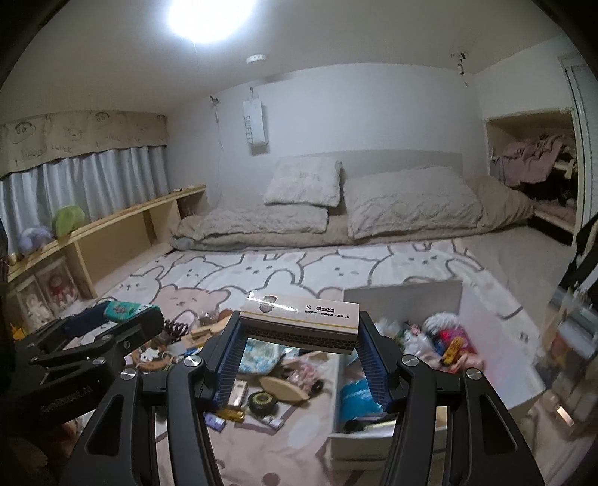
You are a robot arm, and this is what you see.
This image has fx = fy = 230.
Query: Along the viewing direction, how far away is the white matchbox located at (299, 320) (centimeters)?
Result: about 10 cm
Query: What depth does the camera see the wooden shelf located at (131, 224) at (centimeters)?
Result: about 109 cm
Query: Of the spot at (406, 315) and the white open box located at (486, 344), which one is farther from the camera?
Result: the spot at (406, 315)
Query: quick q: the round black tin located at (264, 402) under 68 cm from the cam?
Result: yes
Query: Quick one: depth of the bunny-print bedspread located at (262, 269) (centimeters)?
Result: about 85 cm
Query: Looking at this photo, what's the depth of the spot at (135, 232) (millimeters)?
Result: about 1124 mm
